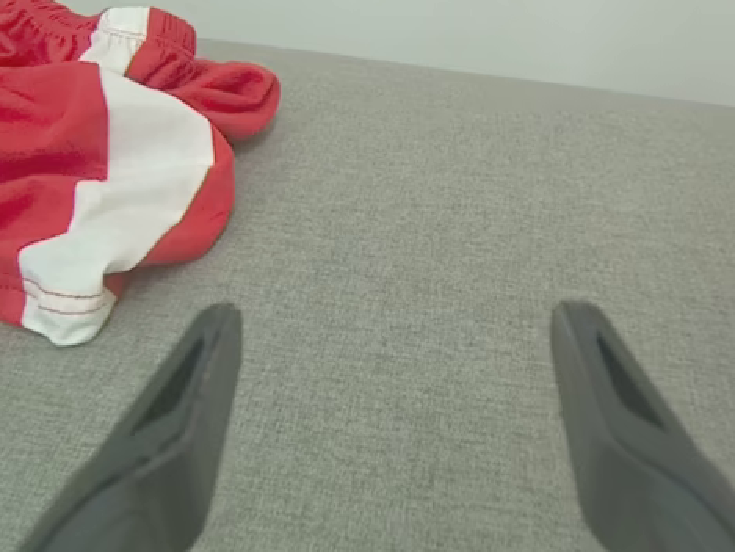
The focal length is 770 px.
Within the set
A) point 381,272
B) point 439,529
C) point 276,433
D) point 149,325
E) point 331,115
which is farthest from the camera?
point 331,115

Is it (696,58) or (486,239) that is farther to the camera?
(696,58)

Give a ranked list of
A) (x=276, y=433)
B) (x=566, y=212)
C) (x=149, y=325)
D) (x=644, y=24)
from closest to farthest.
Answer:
(x=276, y=433)
(x=149, y=325)
(x=566, y=212)
(x=644, y=24)

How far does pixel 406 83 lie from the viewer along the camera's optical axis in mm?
435

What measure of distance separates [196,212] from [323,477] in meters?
0.12

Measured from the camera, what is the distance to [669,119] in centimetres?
41.8

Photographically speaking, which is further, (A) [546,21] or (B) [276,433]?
(A) [546,21]

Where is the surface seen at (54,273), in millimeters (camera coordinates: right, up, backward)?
(-98, 1, -239)

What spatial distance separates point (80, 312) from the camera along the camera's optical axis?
0.24 metres

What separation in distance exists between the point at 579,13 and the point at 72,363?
510 mm

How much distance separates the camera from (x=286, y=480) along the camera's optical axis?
0.21 meters

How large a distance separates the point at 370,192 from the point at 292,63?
17.1cm

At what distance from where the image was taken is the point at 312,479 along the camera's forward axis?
0.21 metres

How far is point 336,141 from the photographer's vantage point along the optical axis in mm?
358

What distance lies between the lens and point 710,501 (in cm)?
7.4

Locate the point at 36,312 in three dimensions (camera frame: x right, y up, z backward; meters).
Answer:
(-0.106, -0.012, -0.243)

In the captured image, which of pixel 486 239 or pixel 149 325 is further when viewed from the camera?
pixel 486 239

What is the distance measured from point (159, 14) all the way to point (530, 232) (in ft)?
0.60

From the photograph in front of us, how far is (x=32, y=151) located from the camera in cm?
26.6

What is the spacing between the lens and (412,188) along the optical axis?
324mm

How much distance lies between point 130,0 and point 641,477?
666 millimetres

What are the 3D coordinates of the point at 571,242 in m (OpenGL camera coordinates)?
(0.079, 0.013, -0.295)

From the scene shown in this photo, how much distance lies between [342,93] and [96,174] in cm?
17.1
